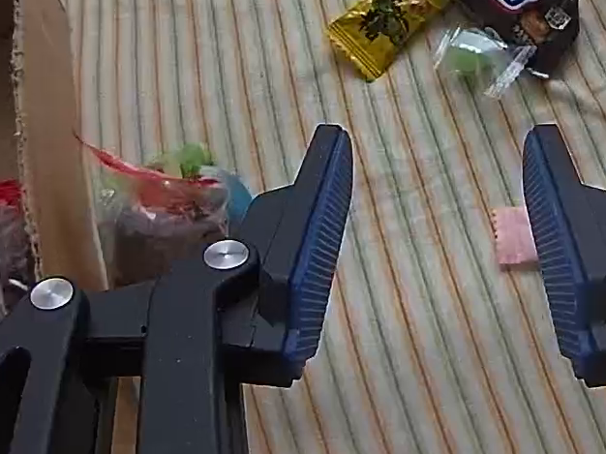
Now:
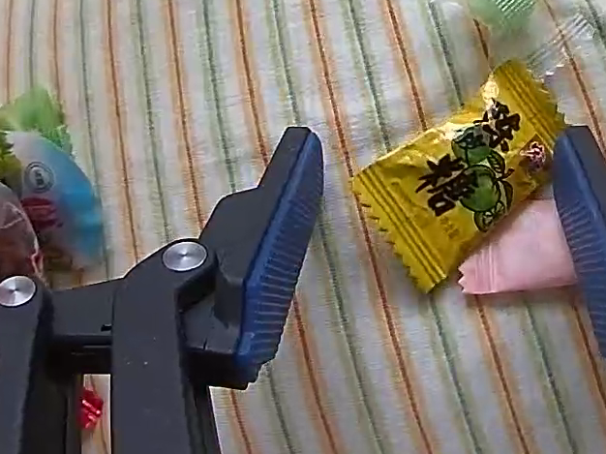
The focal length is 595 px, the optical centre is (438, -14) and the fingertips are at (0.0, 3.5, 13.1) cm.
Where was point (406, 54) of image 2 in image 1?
[432, 127]
